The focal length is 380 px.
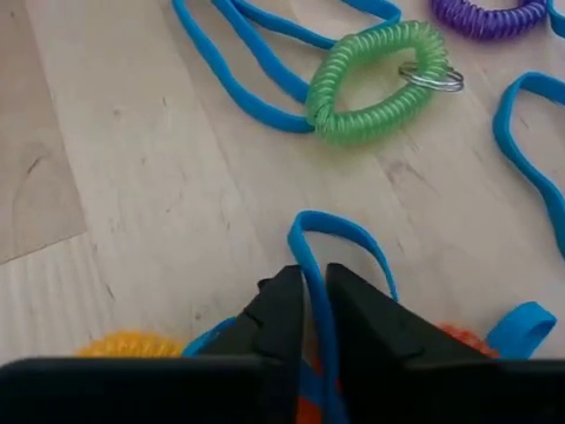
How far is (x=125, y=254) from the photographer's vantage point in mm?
112

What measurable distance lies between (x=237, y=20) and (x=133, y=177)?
0.07 meters

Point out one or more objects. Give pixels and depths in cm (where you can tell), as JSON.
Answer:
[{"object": "green coil", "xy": [378, 81], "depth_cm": 13.4}, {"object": "blue band", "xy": [334, 250]}, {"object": "purple coil", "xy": [490, 14]}]

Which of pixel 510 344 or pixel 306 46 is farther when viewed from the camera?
pixel 306 46

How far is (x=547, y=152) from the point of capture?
0.13 metres

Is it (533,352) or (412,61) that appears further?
(412,61)

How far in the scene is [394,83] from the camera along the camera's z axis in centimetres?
13.4

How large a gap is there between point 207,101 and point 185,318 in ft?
0.24

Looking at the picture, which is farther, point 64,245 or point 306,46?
point 306,46

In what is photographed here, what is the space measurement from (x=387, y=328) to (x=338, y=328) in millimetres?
23

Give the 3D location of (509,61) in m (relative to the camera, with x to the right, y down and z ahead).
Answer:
(0.085, -0.057, 0.144)

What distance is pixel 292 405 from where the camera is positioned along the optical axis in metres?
0.07

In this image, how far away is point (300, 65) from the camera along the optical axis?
13.7 cm

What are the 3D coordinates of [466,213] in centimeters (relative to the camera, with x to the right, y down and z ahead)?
(5.9, 0.1, 12.2)

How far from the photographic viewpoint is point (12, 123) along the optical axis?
12.4 centimetres

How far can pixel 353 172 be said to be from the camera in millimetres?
125

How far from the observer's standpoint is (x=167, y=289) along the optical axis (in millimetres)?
109

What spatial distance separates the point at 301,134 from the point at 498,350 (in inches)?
3.40
